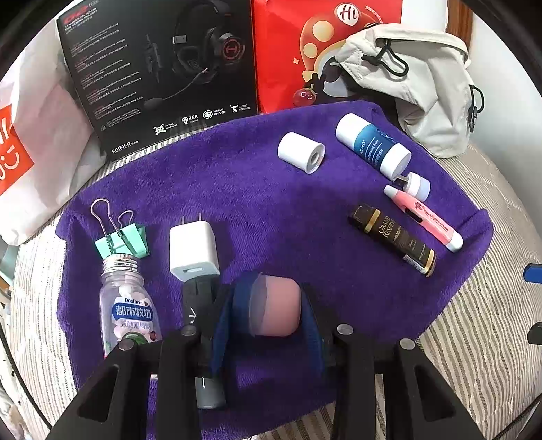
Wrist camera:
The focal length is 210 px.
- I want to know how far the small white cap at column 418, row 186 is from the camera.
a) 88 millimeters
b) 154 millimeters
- b) 154 millimeters
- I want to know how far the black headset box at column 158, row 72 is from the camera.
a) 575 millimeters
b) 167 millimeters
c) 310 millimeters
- b) 167 millimeters
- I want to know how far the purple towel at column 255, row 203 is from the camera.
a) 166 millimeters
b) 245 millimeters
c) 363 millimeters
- a) 166 millimeters
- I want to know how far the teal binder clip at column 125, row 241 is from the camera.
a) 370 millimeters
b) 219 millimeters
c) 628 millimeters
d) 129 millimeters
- d) 129 millimeters
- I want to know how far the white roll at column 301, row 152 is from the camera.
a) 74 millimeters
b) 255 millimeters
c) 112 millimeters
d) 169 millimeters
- d) 169 millimeters
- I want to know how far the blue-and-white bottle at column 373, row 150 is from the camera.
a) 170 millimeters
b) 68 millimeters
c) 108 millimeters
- a) 170 millimeters
